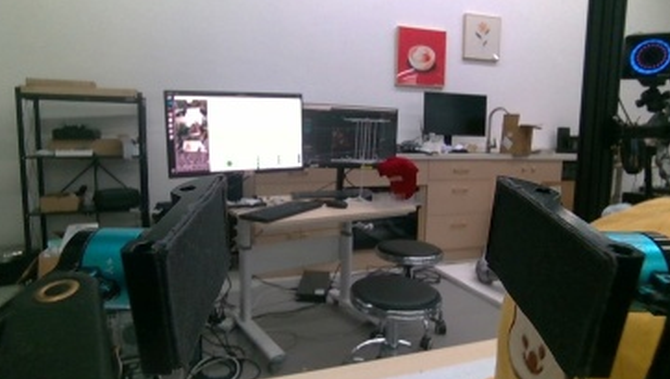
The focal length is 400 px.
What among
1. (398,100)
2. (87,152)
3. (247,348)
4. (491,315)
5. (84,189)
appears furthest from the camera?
(398,100)

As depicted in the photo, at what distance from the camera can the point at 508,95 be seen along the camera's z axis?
3.983 meters

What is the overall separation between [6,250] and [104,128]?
1.063 metres

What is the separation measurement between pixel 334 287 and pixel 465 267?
44.01 inches

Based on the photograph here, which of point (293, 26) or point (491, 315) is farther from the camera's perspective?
point (293, 26)

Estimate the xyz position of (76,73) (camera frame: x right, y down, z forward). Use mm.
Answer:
(-1864, -842, 2799)

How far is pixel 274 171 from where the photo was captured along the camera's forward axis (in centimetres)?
189.7

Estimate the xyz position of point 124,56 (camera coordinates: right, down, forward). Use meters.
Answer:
(-1.555, -0.986, 2.885)

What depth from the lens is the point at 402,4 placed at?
3.534 metres

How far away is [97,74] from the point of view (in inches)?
111.86

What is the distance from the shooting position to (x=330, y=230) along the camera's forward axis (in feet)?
9.096

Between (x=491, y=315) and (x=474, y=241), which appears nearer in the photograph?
(x=491, y=315)

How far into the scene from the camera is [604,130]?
4.538 feet

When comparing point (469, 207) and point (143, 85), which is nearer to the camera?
point (143, 85)

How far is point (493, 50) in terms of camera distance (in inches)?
152.59

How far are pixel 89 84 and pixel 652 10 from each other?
17.843 ft

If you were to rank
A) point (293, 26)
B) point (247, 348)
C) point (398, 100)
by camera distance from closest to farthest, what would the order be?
point (247, 348), point (293, 26), point (398, 100)

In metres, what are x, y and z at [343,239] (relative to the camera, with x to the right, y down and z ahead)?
(0.044, 0.275, 2.229)

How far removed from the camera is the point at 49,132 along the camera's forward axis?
2800 mm

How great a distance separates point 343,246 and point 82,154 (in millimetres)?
1910

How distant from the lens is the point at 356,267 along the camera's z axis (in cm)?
302.7

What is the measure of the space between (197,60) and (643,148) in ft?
12.494

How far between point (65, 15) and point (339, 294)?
106.30 inches
